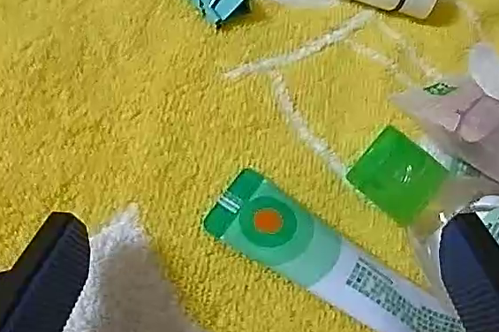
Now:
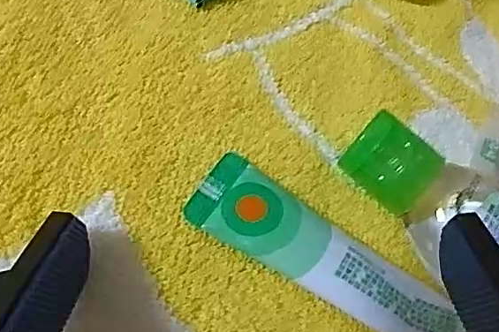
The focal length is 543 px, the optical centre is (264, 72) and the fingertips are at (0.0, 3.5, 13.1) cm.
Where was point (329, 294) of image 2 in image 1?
[340, 302]
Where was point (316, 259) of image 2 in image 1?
[328, 269]
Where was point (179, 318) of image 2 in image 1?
[198, 323]
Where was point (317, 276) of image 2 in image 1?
[328, 285]
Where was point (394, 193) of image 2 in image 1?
[401, 207]
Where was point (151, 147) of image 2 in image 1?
[173, 162]
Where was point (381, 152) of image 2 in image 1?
[387, 166]
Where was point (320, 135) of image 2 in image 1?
[332, 152]
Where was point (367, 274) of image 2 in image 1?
[376, 283]
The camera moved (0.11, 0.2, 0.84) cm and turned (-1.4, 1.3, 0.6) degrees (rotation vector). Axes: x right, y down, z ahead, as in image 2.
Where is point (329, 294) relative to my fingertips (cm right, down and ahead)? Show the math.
Same point in image 1: (340, 302)
Lens distortion: too large to triangulate
Depth ≈ 12.7 cm
Right of the camera ≈ 1.6 cm
Down from the camera ≈ 5.5 cm
From the fingertips = (right, down, depth) - fingertips = (1.6, 5.5, 12.7) - (0.0, 3.5, 13.1) = (1.6, 2.0, -0.4) cm
If I closed now, would that point be between the fingertips? no
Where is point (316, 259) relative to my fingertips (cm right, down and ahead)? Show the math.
Same point in image 1: (328, 269)
Lens distortion: too large to triangulate
Depth ≈ 13.0 cm
Right of the camera ≈ 1.3 cm
Down from the camera ≈ 4.7 cm
From the fingertips = (right, down, depth) - fingertips = (1.3, 4.7, 13.0) - (0.0, 3.5, 13.1) = (1.3, 1.2, -0.1) cm
If I closed now, would that point be between the fingertips? maybe
